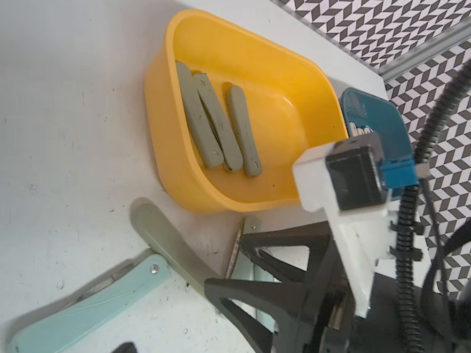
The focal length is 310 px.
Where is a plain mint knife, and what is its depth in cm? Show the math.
Pixel: (44, 338)
Edge pixels: (78, 295), (98, 326)
Apparent size = √((98 - 78)² + (326 - 295)²) = 37 px
Actual size ≈ 2.3 cm
Depth = focal length × actual size / apparent size = 310 × 2.3 / 37 = 19.3 cm
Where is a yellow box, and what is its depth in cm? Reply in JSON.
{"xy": [292, 100], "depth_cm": 45.0}
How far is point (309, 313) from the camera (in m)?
0.176
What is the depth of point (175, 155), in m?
0.242
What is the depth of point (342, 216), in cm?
16.9
